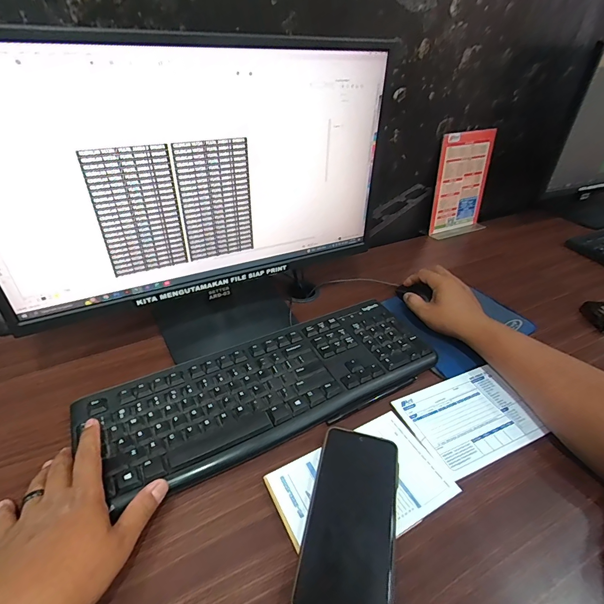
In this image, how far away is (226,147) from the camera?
420 mm

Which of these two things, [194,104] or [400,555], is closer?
[400,555]

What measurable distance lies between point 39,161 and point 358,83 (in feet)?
1.200

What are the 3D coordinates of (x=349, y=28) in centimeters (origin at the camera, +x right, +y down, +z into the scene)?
(6.9, -39.6, 52.4)

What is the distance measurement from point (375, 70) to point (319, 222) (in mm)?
203

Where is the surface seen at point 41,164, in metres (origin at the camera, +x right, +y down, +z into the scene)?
(-0.252, -0.133, 0.349)

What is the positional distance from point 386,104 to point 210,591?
0.711 metres

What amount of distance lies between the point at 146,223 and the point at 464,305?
0.433m

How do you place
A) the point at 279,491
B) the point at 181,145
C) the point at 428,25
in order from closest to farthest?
the point at 279,491 → the point at 181,145 → the point at 428,25

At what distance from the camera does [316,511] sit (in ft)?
1.084

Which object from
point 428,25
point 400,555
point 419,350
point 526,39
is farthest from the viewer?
point 526,39

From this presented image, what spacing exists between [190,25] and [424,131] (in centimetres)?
45.1

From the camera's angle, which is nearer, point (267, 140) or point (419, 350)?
point (267, 140)

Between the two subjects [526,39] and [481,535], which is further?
[526,39]

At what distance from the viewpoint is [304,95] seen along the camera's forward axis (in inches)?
16.94

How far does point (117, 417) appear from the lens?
1.313 feet

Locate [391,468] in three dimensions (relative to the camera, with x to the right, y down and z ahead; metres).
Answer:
(0.090, 0.168, 0.362)

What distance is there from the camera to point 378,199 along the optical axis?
745 mm

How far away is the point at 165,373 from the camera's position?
45.1cm

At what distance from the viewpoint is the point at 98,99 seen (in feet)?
1.123

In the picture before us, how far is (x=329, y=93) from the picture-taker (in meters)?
0.442

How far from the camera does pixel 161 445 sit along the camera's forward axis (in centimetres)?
37.6

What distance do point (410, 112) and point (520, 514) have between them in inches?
24.89
